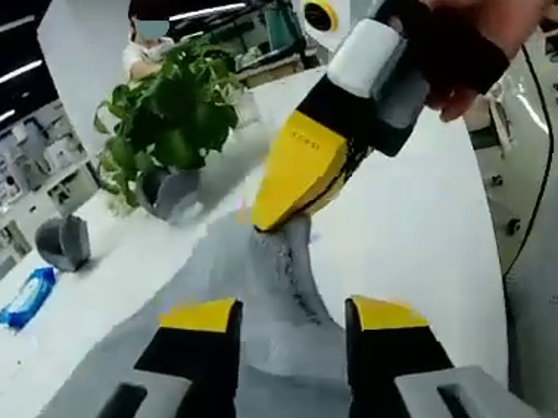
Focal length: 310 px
Give the pixel coordinates of a white table. Answer "NOT_FOUND" if you can't see it.
column 420, row 211
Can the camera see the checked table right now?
nope
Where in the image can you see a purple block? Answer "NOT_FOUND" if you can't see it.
NOT_FOUND
